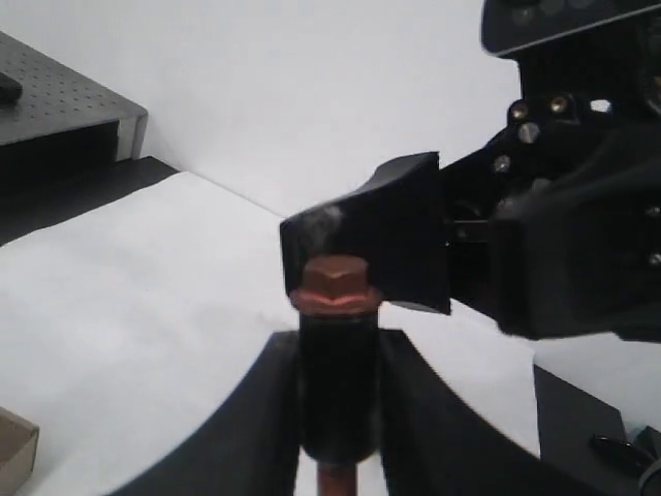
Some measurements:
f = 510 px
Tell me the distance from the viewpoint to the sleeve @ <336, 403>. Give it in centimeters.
Approximately 10.5 cm.
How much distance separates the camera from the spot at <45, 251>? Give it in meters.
The depth is 0.531 m.
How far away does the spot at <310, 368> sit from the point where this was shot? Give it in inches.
Around 4.2 in.
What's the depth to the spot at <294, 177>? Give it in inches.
The depth is 25.8 in.
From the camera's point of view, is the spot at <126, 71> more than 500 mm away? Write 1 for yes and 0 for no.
1
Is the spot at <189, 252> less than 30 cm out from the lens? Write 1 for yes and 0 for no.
0
